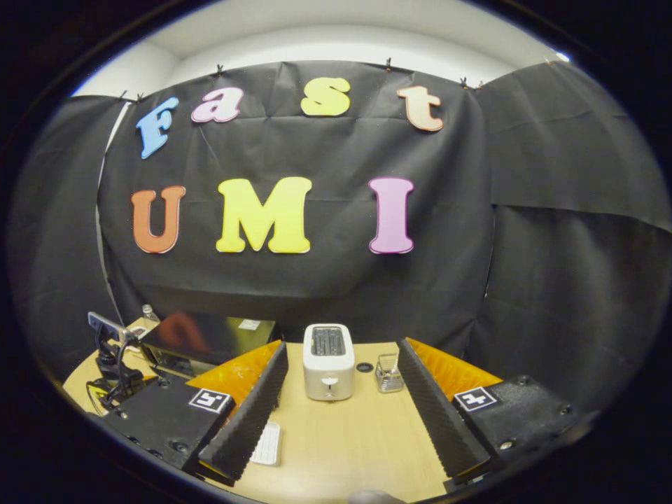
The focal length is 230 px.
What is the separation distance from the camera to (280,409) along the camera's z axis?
1.349 ft

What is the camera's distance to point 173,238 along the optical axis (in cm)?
72.9

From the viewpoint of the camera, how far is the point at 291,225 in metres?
0.766

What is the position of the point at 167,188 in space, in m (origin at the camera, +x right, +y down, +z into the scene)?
(-0.680, -0.296, 0.690)

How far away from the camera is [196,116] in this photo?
0.653 m

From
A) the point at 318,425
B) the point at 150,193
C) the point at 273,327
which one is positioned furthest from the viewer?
the point at 150,193

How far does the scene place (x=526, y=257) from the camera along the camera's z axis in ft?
1.871

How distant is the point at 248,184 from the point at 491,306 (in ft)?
3.557

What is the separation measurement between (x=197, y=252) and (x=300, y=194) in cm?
46.3

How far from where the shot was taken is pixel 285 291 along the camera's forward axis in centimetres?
78.6

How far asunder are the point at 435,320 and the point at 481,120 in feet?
3.336

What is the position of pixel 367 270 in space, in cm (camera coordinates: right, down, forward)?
(11.2, 7.4, 78.6)

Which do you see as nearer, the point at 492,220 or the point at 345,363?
the point at 345,363

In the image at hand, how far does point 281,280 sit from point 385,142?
67.9cm

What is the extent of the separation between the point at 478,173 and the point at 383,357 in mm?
838

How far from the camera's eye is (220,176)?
723mm

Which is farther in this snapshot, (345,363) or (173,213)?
(173,213)

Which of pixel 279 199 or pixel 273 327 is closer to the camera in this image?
pixel 273 327

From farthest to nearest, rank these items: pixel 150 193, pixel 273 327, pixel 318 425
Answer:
pixel 150 193
pixel 273 327
pixel 318 425

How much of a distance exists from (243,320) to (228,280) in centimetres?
25.5

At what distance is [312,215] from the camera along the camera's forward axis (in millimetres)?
763

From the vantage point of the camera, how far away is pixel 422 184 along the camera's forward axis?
732mm

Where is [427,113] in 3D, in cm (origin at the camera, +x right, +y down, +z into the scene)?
(36.9, -64.0, 69.1)
